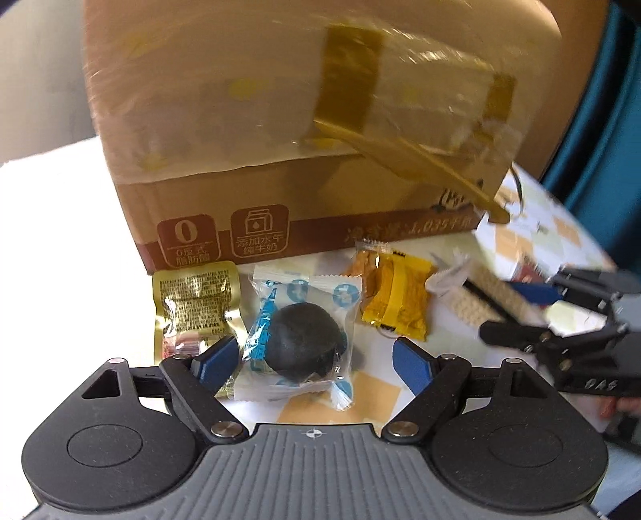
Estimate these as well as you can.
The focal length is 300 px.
Is the yellow packet at column 196, row 302 supposed to come closer to the camera or go farther from the camera to get to the taped cardboard box at column 210, row 98? Return JSON.

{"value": "closer"}

As seen in the frame, should the taped cardboard box at column 210, row 98 be carried up or down to reach the black ball snack at column 305, row 340? Return JSON.

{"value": "down"}

which way should the yellow packet at column 196, row 302 move sideways to be horizontally centered in the image? one word please. Return JSON.

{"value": "right"}

Which vertical direction in the image is the taped cardboard box at column 210, row 98 from the yellow packet at column 196, row 302? Answer up or down. Return JSON.

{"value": "up"}

